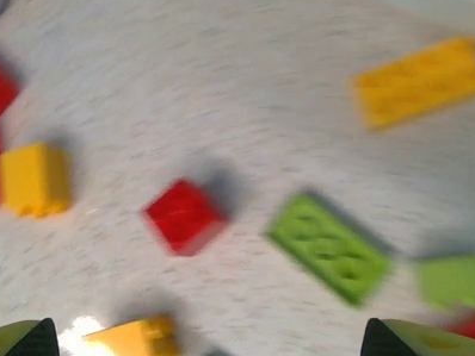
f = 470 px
Euclidean distance to the gripper's fingertips: which is smaller, that of the long orange brick seen at (421, 82) or that of the red brick seen at (186, 217)? Name the object. Answer in JSON.
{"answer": "red brick"}
To place the green plate seen at (331, 248) at the long orange brick seen at (421, 82), would a person move it down or up in the picture? Answer in JSON.
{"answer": "up"}
Quick one: is the green plate seen at (331, 248) right or left of the gripper in the frame? Answer in JSON.
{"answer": "right"}
Does a forward move of 9 inches take the gripper's fingertips past the green plate seen at (331, 248)? Answer in JSON.
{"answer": true}
